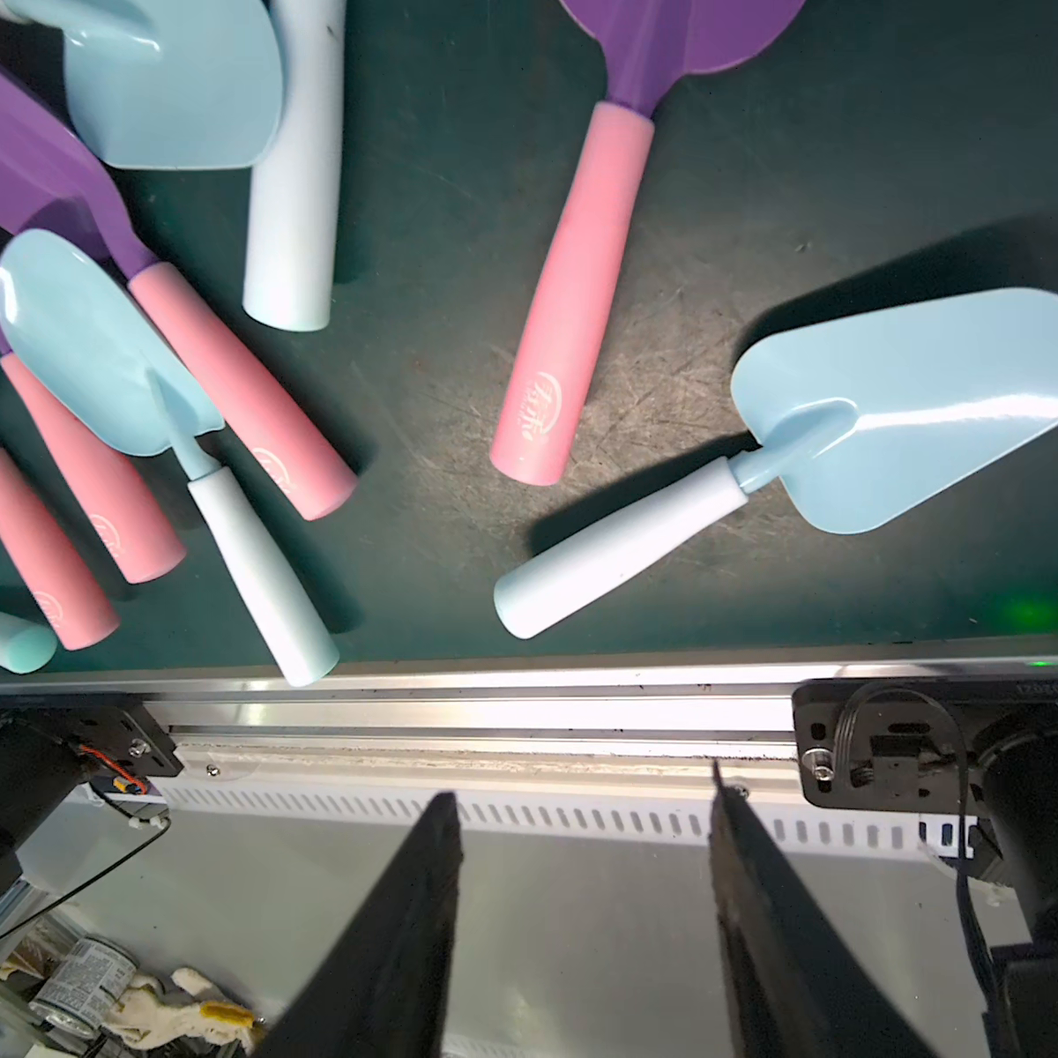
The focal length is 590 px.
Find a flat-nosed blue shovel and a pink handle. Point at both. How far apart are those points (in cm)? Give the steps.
Flat-nosed blue shovel: pixel (887, 402), depth ≈ 17.6 cm
Pink handle: pixel (582, 266), depth ≈ 16.9 cm
Offset in the image plane ≈ 9.7 cm
Depth offset = 17.6 − 16.9 = 0.7 cm
Total distance = √(offset in the image plane² + depth offset²) = √(9.7² + 0.7²) = 9.7 cm
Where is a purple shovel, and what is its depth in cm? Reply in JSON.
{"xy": [664, 38], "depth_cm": 15.1}
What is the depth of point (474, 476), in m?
0.238
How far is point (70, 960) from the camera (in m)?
0.683
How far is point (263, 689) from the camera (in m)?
0.347
